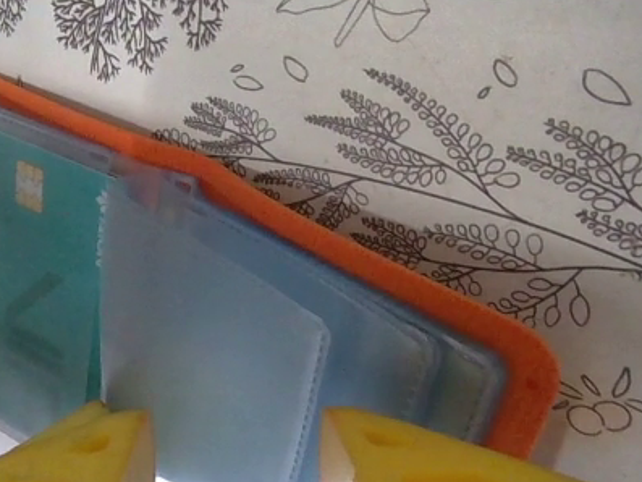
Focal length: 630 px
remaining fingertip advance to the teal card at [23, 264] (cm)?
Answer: 6.1 centimetres
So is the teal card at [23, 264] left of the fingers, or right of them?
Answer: Left
